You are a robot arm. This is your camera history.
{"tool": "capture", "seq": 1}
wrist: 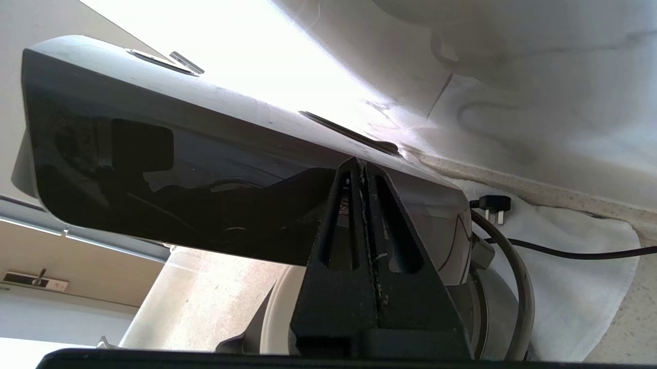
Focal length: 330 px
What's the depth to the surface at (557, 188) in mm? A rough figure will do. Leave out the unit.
346
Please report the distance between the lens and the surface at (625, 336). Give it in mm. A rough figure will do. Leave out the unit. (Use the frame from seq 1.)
294
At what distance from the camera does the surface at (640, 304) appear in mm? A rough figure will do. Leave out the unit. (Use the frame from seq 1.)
293
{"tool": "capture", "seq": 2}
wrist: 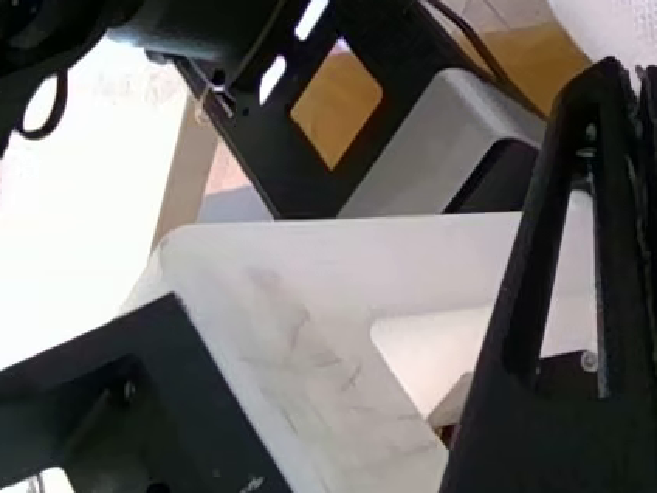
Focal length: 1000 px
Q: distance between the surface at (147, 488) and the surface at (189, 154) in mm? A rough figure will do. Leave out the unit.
592
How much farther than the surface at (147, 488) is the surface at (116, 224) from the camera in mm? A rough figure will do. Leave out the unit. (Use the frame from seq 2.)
683
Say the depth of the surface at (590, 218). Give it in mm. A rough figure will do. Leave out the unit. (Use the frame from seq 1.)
325
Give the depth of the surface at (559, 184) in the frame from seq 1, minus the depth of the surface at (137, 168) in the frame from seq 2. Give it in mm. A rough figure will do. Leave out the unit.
-537
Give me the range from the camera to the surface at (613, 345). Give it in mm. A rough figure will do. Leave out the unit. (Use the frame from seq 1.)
296
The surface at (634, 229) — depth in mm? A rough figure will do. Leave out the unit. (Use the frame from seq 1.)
301
